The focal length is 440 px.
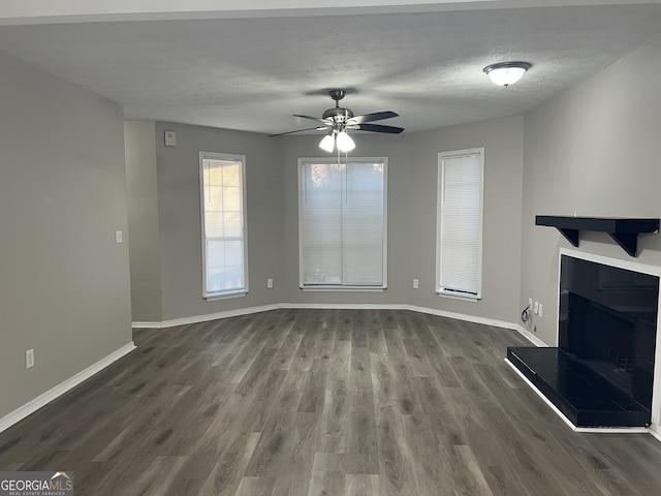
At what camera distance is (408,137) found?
5.96 m

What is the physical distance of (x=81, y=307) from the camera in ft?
12.2

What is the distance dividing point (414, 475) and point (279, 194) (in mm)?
4487

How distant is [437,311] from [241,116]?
351 centimetres

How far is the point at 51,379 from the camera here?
3.33 meters

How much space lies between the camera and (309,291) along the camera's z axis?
6.30 m

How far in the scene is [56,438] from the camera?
2.73 meters

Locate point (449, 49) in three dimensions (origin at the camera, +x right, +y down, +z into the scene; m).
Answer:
(0.77, -1.28, 2.82)

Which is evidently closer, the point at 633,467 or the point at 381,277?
the point at 633,467

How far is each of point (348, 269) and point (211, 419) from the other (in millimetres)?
3509

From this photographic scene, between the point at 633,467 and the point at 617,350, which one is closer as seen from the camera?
the point at 633,467

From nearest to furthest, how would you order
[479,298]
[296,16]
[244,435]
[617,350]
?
1. [296,16]
2. [244,435]
3. [617,350]
4. [479,298]

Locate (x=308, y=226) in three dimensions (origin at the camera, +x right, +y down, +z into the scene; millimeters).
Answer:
(-316, -301, 6207)

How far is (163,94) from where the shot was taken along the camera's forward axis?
3.89 m

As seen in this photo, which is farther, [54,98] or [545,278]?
[545,278]

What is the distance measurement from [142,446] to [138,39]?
96.3 inches

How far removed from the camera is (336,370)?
3.89 metres

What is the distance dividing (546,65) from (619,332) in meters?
2.03

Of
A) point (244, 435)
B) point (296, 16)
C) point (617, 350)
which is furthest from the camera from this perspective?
point (617, 350)

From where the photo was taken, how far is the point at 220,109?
4.48m

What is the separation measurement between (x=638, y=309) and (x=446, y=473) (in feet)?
5.54

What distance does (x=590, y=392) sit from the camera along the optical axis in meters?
3.10

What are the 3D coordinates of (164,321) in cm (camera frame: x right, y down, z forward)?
(-201, 90, 529)
